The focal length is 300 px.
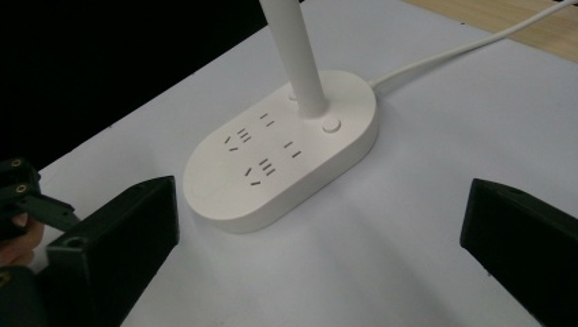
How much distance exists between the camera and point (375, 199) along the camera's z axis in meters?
0.22

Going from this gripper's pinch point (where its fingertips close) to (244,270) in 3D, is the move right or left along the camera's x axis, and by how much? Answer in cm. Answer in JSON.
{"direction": "left", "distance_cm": 4.2}

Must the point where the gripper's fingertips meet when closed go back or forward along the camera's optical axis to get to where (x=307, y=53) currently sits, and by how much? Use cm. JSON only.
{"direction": "forward", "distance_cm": 9.0}

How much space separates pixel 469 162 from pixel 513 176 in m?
0.03

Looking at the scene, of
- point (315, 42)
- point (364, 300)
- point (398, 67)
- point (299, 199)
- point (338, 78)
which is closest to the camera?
point (364, 300)

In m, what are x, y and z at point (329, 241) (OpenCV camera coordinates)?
(0.030, 0.058, 0.217)

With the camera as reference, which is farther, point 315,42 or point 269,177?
point 315,42

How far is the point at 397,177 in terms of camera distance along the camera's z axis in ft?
0.75

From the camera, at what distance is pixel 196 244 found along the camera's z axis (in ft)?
0.82

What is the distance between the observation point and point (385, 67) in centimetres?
30.1

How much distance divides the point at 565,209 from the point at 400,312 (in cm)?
12.1

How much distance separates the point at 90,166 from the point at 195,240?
0.20 m

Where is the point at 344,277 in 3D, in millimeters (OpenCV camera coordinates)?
(38, 77, 200)

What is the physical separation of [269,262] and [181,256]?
79mm

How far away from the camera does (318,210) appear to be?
0.767ft

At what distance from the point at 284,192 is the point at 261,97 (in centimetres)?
15.0

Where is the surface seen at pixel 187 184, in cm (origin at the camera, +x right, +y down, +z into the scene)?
(-8.5, 1.8, 24.8)

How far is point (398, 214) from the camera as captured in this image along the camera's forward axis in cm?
21.3

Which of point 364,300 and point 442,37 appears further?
point 442,37

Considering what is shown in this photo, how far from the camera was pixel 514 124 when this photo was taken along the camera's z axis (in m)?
0.22

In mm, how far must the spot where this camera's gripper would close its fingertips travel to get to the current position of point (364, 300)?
118

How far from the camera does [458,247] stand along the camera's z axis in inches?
7.43

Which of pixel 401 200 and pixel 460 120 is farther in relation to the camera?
pixel 460 120

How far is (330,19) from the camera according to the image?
14.85 inches

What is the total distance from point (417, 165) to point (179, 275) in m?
0.21

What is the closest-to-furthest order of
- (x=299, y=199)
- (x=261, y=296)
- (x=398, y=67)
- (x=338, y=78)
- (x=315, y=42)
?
1. (x=261, y=296)
2. (x=299, y=199)
3. (x=338, y=78)
4. (x=398, y=67)
5. (x=315, y=42)

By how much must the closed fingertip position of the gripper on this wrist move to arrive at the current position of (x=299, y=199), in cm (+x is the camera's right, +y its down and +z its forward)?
(0.0, 2.2, 12.3)
